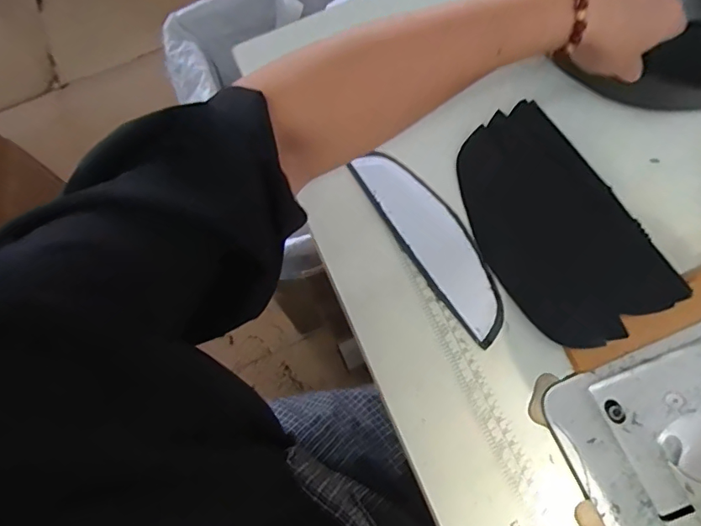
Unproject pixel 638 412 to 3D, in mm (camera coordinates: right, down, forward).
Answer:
(219, 114, 388)

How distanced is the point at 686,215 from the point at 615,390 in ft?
0.58

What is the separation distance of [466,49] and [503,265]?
0.19m

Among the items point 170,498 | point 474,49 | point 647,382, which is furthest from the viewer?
point 647,382

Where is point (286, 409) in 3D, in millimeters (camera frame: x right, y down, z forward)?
(-74, 169, 588)

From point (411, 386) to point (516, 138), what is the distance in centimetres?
24.5

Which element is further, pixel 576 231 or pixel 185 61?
pixel 185 61

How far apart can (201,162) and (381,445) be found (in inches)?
15.44

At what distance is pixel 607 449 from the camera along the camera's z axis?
394 millimetres

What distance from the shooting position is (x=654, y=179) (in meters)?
0.47

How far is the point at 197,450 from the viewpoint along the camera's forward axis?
0.26 meters

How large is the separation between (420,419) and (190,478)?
213 mm

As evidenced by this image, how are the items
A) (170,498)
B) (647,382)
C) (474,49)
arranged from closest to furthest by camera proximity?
(170,498) → (474,49) → (647,382)

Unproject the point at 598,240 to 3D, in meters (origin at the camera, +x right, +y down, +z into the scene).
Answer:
(0.207, -0.019, 0.426)

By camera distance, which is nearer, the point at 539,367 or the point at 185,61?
the point at 539,367

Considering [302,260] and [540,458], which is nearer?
[540,458]

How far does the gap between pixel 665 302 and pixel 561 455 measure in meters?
0.15

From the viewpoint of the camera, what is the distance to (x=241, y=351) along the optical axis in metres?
1.23

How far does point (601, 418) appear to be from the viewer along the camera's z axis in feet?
1.31

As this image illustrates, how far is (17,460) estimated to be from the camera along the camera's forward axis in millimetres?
194

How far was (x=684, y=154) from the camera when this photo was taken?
18.42 inches

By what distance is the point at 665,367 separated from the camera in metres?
0.40

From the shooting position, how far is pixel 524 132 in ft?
1.54
